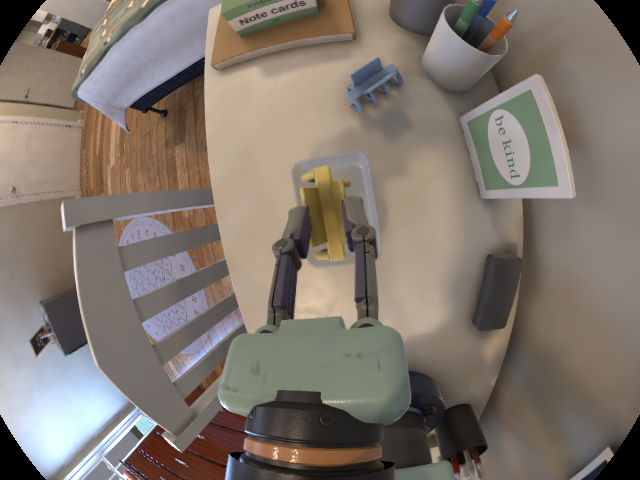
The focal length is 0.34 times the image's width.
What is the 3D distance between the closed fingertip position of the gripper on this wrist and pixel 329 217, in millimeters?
23

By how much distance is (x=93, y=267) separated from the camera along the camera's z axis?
16.3 cm

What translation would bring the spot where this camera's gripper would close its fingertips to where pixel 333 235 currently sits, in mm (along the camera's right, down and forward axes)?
(6, 6, 23)

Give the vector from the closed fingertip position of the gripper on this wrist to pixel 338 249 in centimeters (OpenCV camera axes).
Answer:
(0.9, 1.6, 2.4)

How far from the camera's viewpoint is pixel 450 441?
203 millimetres

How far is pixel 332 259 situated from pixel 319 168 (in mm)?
65

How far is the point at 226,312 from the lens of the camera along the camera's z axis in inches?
15.91

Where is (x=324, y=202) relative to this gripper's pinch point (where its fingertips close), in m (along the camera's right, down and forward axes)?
(-0.001, -0.017, 0.021)

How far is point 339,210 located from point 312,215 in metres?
0.018

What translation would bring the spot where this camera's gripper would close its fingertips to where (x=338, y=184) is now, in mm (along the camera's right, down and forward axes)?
(8, -26, 5)

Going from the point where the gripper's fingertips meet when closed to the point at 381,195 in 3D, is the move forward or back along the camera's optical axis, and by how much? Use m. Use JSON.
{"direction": "forward", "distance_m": 0.100}

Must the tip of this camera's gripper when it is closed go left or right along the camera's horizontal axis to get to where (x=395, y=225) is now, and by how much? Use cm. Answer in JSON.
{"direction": "right", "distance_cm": 7.9}

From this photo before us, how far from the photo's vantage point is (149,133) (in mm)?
1121

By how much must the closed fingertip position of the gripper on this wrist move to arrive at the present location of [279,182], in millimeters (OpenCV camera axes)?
(-50, -57, 115)

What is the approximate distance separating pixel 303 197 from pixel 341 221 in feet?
0.096

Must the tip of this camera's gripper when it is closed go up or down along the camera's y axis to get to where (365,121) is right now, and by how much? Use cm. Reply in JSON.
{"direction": "up", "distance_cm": 12.3}

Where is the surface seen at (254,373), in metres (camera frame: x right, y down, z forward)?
(-0.018, 0.037, 0.051)

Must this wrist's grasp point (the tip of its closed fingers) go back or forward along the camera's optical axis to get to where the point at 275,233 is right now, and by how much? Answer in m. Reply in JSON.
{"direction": "forward", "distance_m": 0.127}

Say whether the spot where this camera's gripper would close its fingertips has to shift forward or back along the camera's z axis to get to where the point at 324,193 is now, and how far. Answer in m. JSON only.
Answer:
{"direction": "forward", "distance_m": 0.020}

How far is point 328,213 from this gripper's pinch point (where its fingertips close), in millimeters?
24
